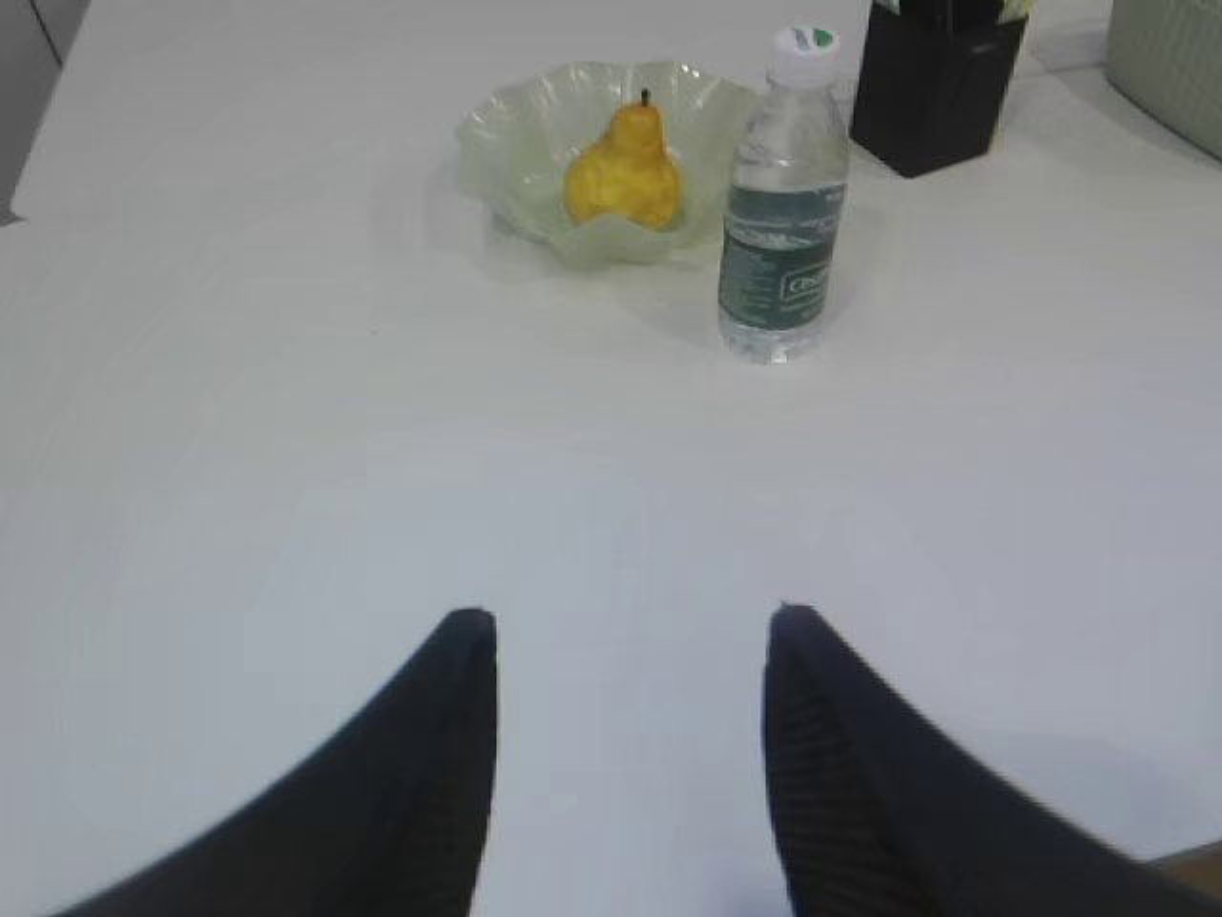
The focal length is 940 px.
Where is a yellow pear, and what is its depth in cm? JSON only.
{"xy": [625, 176], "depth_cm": 58.6}
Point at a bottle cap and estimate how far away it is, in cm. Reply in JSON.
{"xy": [804, 52], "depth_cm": 42.9}
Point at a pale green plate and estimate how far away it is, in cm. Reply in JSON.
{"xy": [520, 142], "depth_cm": 67.3}
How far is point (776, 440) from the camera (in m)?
0.502
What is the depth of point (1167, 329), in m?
0.551
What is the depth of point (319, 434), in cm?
52.0
